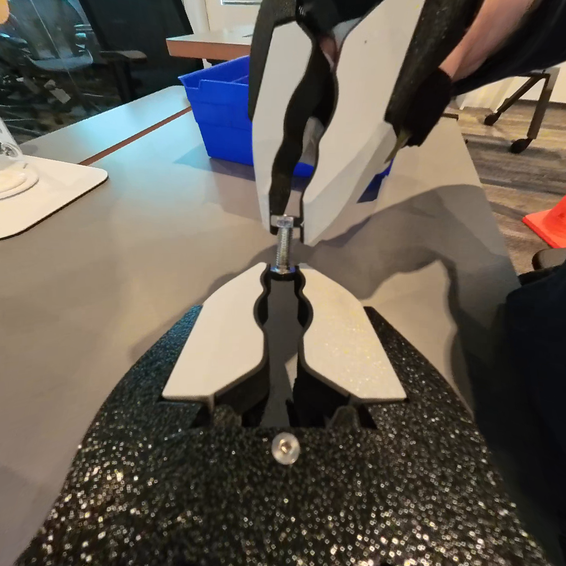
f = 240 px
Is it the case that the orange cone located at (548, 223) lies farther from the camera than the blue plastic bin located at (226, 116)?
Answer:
Yes.
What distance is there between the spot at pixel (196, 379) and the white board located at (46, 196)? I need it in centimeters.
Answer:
39.9 centimeters.
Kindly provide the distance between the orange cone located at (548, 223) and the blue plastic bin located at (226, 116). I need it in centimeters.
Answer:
174.8 centimeters.
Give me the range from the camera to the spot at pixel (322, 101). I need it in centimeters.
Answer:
11.9 centimeters.
